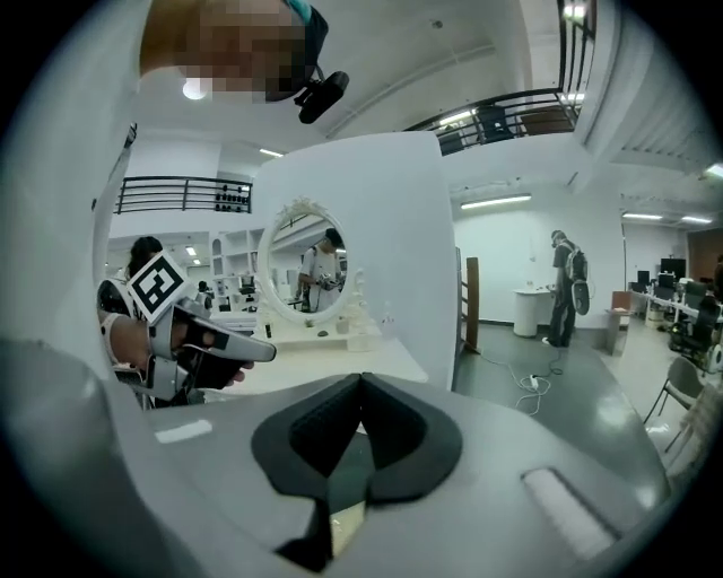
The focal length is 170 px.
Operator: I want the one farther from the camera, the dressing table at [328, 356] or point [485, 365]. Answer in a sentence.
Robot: My answer is point [485, 365].
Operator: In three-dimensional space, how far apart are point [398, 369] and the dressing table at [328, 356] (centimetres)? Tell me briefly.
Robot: approx 34.8 centimetres
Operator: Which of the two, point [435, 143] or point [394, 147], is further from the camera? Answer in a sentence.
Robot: The more distant is point [394, 147].
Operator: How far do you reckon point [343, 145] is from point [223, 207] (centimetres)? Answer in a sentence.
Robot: I get 358.7 centimetres.
